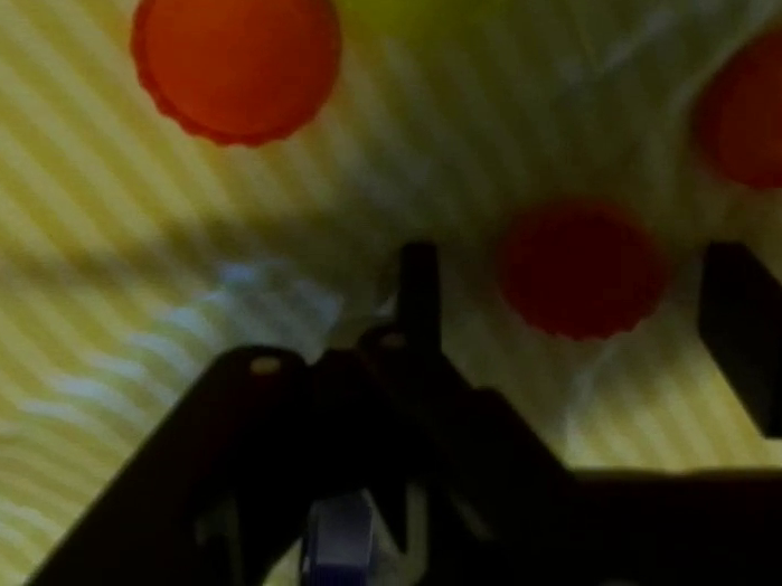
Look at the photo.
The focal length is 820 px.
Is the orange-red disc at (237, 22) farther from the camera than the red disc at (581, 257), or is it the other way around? the red disc
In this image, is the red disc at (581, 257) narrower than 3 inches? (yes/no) yes
